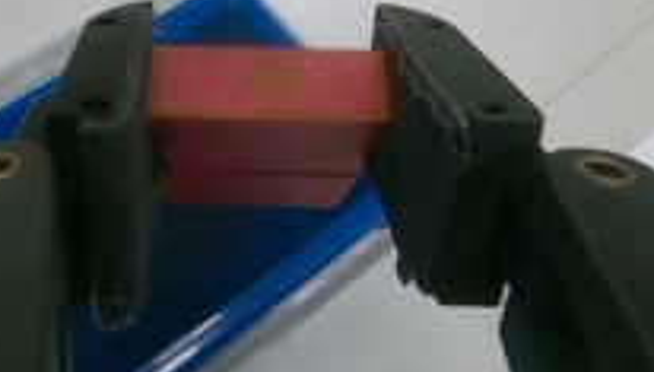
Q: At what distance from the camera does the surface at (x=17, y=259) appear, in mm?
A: 60 millimetres
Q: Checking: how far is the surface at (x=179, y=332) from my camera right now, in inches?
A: 6.3 inches
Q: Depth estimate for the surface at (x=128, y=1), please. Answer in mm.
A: 207 millimetres
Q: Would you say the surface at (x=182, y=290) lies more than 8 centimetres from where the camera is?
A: yes
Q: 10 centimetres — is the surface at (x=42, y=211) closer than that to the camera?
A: yes
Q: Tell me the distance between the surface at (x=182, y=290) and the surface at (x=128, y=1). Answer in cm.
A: 9.8 centimetres
